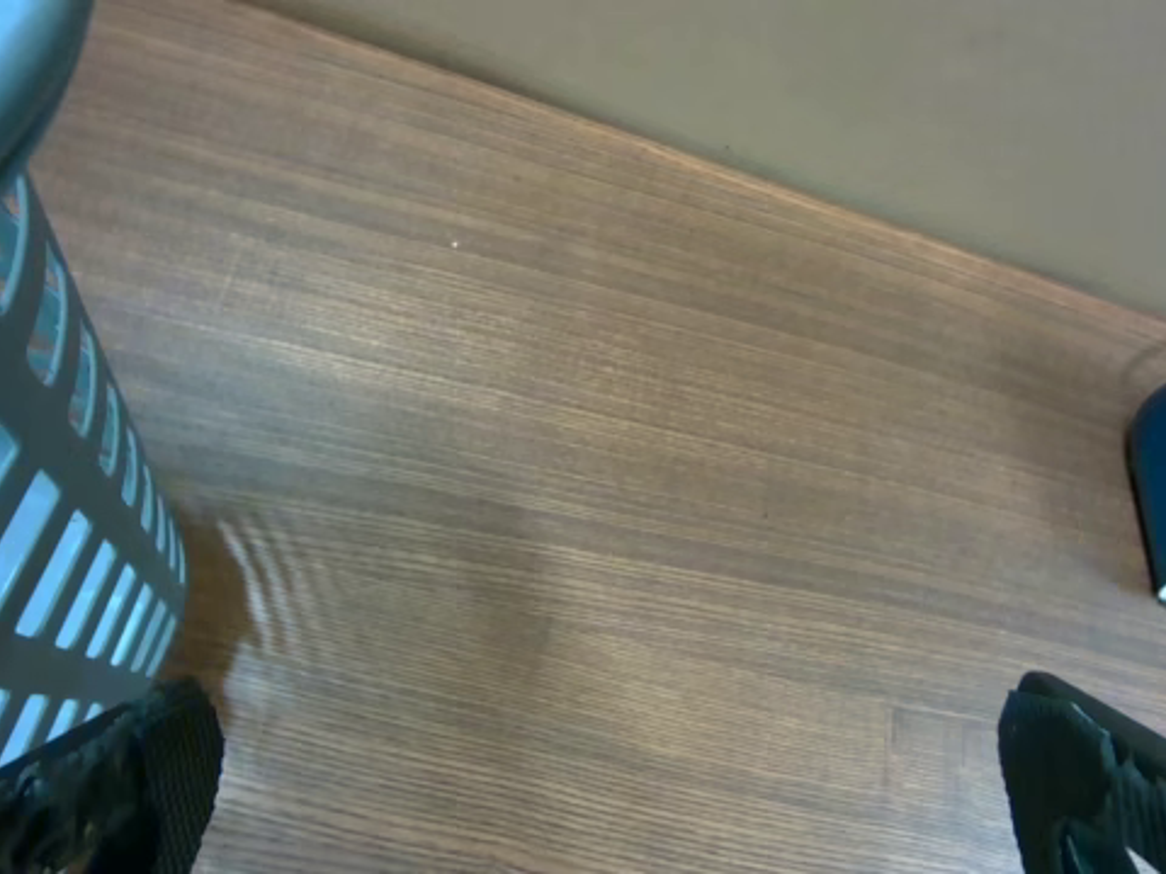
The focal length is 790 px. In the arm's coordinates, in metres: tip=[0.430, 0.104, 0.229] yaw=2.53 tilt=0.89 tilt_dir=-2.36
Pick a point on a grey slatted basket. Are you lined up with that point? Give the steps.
Grey slatted basket: at (10, 554)
Spot straight below the gripper: (476, 764)
Gap right in the picture ~ -0.097 m
Gap up in the picture ~ 0.029 m
Picture right, in the arm's axes = (cos(yaw), sin(yaw)) = (cos(2.53), sin(2.53)) = (-0.819, 0.574)
Picture up, in the arm's axes = (-sin(yaw), cos(yaw)) = (-0.574, -0.819)
Move = gap right * picture right + gap up * picture up = -0.097 * (-0.819, 0.574) + 0.029 * (-0.574, -0.819) = (0.063, -0.079) m
Target = tip + move = (0.430, 0.104) + (0.063, -0.079) = (0.493, 0.025) m
Length of the move = sqrt(0.063**2 + (-0.079)**2) = 0.101 m
Lined up (within 0.02 m)? 0.101 >= 0.02, so no
